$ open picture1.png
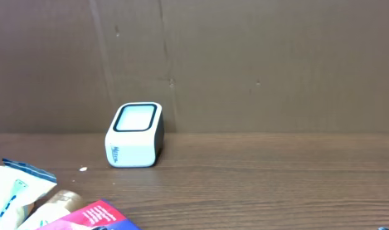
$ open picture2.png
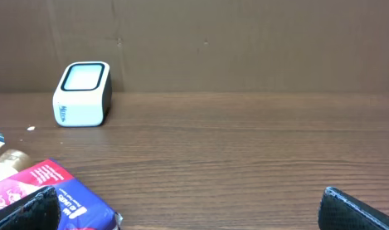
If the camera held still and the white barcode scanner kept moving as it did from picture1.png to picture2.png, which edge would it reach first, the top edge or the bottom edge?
the top edge
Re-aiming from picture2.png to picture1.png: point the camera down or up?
up
